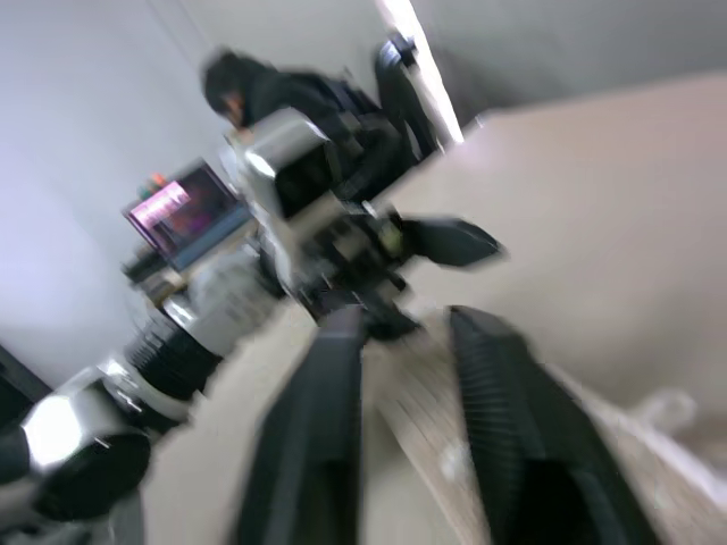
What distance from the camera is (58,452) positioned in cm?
26.9

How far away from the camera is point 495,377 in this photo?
73mm

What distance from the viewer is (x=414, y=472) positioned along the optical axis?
269mm

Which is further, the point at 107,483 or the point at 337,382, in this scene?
the point at 107,483

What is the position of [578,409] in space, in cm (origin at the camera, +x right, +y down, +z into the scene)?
(3.4, 2.1, 6.9)

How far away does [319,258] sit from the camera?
0.248 metres

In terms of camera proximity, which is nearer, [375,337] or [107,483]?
[375,337]

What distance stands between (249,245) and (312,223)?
79 mm

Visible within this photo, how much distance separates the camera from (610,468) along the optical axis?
6.1 cm

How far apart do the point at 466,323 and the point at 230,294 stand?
23.4 centimetres

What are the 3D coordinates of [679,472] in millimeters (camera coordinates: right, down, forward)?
(142, 87, 195)

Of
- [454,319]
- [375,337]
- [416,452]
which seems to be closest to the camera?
[454,319]

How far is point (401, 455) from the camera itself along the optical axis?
0.284m

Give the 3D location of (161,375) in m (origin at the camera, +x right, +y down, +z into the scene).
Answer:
(-0.129, 0.067, 0.296)

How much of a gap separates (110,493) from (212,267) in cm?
15.9

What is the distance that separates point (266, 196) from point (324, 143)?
0.137ft

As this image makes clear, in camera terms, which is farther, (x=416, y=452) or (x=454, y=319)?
(x=416, y=452)

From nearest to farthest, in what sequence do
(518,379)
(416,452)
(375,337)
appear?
(518,379) < (375,337) < (416,452)

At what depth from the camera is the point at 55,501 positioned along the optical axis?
267 millimetres

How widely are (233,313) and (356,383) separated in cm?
24.7

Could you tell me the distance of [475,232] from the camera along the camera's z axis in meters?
0.232

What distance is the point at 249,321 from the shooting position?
1.039 ft

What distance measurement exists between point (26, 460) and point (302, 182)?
24.1 centimetres
